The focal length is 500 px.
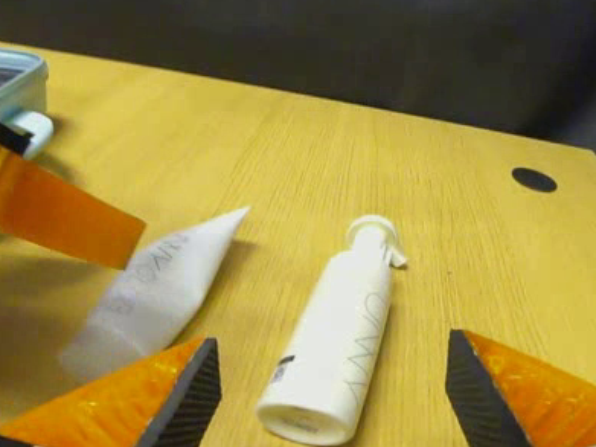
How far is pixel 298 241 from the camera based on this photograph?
40.3 centimetres

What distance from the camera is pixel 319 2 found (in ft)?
2.048

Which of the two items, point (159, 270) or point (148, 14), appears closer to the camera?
point (159, 270)

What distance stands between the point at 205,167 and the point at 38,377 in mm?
313

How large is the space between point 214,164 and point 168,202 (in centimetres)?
9.8

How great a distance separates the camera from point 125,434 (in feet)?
0.320

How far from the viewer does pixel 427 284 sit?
1.198ft

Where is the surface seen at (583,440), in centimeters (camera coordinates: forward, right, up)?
(8.4, 5.9, -5.8)

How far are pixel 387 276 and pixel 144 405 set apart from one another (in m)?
0.229

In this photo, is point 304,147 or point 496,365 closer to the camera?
point 496,365

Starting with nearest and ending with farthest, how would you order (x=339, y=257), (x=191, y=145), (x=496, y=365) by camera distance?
(x=496, y=365) → (x=339, y=257) → (x=191, y=145)

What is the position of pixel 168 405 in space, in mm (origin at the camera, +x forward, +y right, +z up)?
(113, -33, -53)

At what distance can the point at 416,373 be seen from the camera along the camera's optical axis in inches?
11.23

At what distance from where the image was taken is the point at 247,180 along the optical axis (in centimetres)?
48.2

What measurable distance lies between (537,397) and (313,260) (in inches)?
11.06

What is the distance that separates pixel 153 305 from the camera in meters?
0.260

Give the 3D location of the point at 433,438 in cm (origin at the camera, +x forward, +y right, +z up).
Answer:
(24.0, 7.0, -13.8)

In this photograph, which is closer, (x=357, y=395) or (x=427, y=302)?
(x=357, y=395)

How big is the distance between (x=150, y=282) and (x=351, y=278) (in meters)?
0.121

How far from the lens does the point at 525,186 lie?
54.6cm

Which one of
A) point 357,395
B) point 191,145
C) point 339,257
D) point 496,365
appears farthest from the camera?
point 191,145

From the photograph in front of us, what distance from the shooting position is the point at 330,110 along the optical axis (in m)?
0.687

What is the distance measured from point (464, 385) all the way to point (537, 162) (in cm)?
58.3
